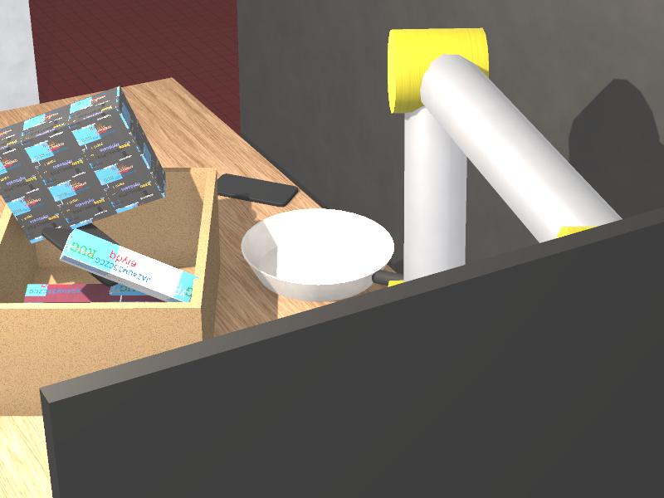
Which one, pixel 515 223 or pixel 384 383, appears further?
pixel 515 223

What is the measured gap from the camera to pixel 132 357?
1.794 m

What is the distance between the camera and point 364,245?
2.222 m

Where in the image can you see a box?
[78, 164]

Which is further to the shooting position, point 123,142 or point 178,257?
point 178,257

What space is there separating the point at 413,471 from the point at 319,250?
110.5cm

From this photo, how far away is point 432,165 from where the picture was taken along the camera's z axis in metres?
1.684

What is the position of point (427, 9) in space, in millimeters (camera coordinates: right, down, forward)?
(153, -383, 2199)

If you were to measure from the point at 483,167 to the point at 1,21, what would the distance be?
3.090 m

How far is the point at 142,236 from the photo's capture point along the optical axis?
2147mm

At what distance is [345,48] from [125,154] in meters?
0.665

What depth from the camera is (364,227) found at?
2227mm

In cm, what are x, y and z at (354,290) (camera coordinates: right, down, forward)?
(3.5, 6.3, 209.1)

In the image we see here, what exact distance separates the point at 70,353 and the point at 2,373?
0.312 feet

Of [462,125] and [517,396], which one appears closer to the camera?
[517,396]

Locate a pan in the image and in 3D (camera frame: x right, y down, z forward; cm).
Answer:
(319, 254), at (-2.1, 0.9, 220.8)

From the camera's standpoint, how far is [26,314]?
5.768 feet

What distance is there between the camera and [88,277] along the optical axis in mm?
2143

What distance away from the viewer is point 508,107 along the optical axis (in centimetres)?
153.7
